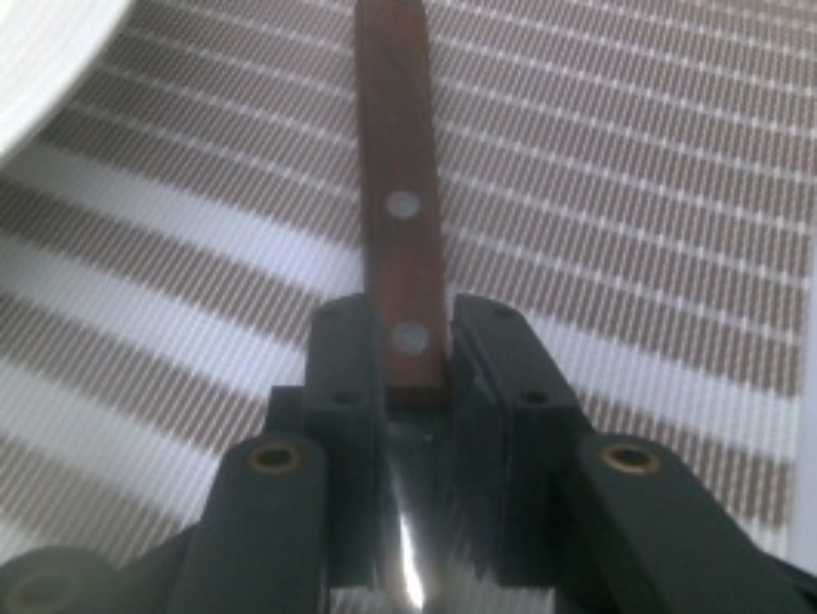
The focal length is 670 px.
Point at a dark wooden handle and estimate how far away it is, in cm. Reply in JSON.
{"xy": [399, 165], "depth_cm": 10.9}
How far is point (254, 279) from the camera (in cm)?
12.3
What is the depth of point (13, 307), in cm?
12.1
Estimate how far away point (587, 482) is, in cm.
6.3
